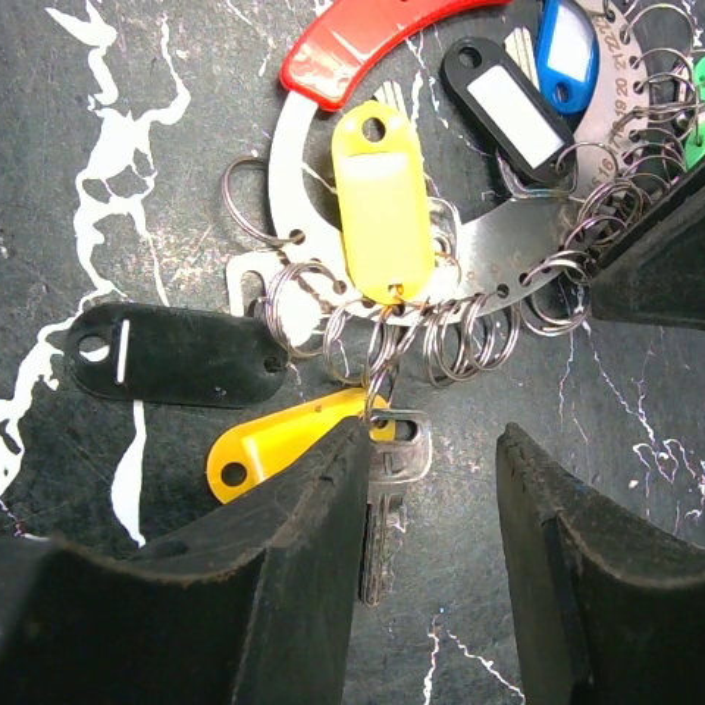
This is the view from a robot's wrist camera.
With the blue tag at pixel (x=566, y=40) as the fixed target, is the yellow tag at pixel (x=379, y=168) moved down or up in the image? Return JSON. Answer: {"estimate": "up"}
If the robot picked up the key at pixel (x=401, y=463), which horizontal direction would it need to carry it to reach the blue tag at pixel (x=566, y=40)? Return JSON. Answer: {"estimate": "right"}
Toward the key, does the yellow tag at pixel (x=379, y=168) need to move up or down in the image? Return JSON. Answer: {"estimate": "down"}
